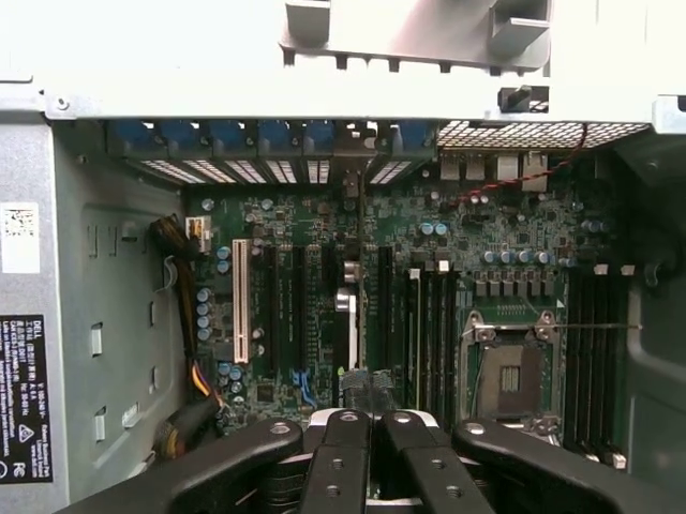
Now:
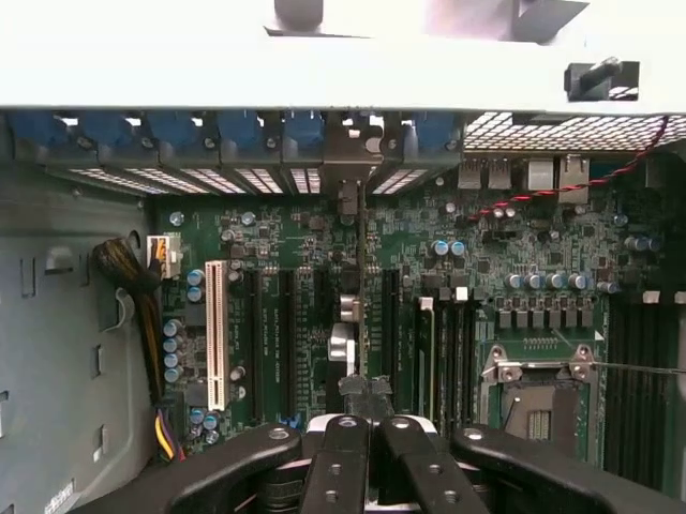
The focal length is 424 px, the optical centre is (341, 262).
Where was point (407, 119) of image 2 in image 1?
[395, 124]
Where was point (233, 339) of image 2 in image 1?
[254, 305]
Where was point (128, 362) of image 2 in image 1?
[170, 320]
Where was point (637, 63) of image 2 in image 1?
[547, 87]
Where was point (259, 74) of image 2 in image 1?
[293, 95]
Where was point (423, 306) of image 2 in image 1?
[412, 276]
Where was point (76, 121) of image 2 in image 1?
[152, 125]
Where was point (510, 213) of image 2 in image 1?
[484, 200]
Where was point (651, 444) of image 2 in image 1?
[604, 395]
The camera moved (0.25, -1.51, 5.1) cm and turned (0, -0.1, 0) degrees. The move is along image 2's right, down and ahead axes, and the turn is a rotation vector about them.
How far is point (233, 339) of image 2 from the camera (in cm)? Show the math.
In image 1: (254, 305)
Lens distortion: small
Corrected for the turn = (254, 305) rotated by (0, 0.1, 0) degrees = (255, 305)
Shift in y = 305 - 339 = -34 px
Pixels from centre = 305 - 262 = 43 px
Depth = (focal length * move down - pixels from centre * move ahead) / shift = (424 * (-1.51) - 43 * 5.1) / (-34) = (-640.24 - 219.3) / (-34) = -859.54 / (-34) = 25.3 cm
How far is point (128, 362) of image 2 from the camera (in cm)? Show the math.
In image 1: (170, 320)
Lens distortion: small
Corrected for the turn = (170, 320) rotated by (0, 0.1, 0) degrees = (171, 320)
Shift in x = 171 - 128 = 43 px
Pixels from centre = 171 - 341 = -170 px
Depth = (focal length * move right - pixels from centre * move ahead) / shift = (424 * 0.25 - (-170) * 5.1) / 43 = (106 - (-867)) / 43 = 973 / 43 = 22.6 cm
